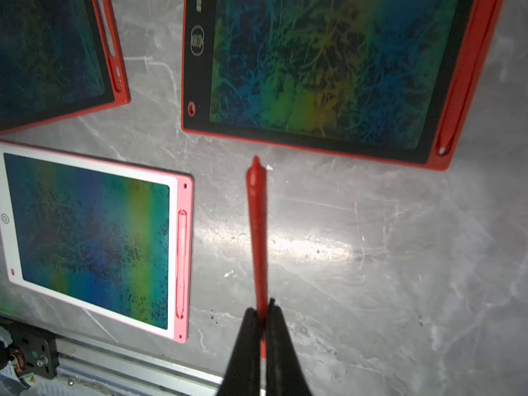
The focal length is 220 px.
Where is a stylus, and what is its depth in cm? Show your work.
Location: (181, 250)
Endpoints: (180, 318), (182, 210)
Size in the image = sqrt((182 - 180)**2 + (318 - 210)**2) = 108 px
Physical size ~ 12.3 cm
Depth = focal length * physical size / size in the image = 220 * 12.3 / 108 = 25.1 cm
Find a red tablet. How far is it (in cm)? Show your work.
Location: (350, 77)
Endpoints: (182, 85), (476, 85)
Size in the image = 476 - 182 = 294 px
Physical size ~ 22.4 cm
Depth = focal length * physical size / size in the image = 220 * 22.4 / 294 = 16.8 cm
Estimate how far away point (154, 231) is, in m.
0.24
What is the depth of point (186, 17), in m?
0.19
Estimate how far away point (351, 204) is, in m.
0.19
